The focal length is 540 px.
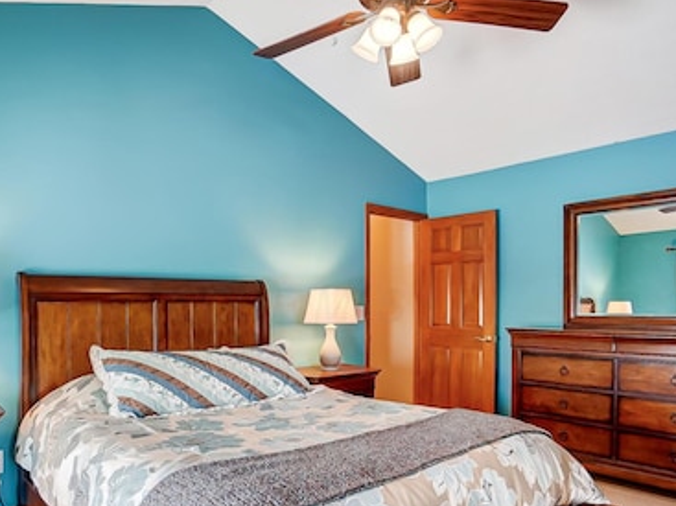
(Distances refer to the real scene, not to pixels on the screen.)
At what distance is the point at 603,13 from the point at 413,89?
1.28 m

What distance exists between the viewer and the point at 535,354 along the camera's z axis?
4056mm

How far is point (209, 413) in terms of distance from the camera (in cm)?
244

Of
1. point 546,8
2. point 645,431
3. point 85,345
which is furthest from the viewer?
point 645,431

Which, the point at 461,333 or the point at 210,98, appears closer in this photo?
the point at 210,98

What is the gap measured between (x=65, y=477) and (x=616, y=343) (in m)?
3.36

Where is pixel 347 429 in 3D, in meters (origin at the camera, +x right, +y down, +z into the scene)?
(0.03, 0.72, 2.14)

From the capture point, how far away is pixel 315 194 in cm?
428

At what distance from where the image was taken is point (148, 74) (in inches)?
132

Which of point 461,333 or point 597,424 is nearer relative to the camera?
point 597,424

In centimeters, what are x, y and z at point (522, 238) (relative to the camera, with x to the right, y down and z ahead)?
(152, -10, 473)

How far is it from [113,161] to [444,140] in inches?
107

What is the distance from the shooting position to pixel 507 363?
15.3 ft

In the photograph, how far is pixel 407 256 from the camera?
5.70m

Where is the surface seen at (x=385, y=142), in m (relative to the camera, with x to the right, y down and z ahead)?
(0.39, -0.94, 4.85)

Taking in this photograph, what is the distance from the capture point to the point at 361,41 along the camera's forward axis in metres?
2.40

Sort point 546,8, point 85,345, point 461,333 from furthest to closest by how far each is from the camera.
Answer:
1. point 461,333
2. point 85,345
3. point 546,8

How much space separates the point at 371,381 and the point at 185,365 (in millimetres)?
1699

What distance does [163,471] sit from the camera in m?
1.50

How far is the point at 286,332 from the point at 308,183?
116 centimetres

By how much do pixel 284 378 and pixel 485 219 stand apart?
2.69 metres

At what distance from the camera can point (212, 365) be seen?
8.94 ft

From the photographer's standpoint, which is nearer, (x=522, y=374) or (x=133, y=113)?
(x=133, y=113)
